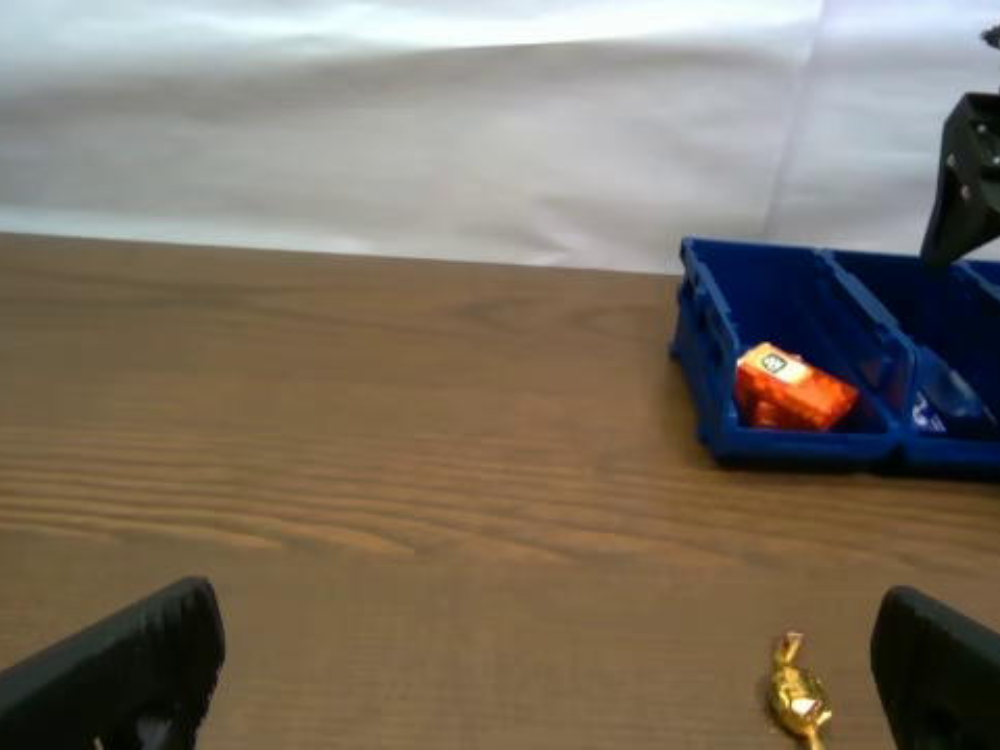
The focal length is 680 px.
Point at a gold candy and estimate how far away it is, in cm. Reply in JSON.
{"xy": [792, 692], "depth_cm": 26.3}
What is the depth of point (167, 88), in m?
0.526
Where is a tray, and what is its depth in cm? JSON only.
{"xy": [923, 444], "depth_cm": 36.3}
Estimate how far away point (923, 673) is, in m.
0.078
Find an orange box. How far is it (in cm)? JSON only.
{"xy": [792, 388], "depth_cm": 38.3}
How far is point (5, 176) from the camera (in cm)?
56.6
